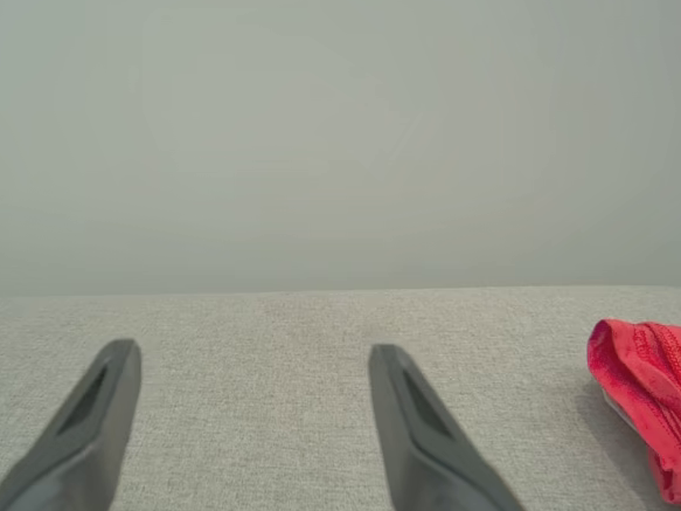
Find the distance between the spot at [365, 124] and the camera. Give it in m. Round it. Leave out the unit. 0.65
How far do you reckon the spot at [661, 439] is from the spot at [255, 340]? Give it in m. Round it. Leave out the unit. 0.25
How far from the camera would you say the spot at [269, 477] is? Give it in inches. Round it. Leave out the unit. 11
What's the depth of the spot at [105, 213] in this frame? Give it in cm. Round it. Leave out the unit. 71
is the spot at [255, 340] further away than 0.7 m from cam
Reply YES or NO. NO
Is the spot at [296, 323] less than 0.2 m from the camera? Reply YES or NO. NO
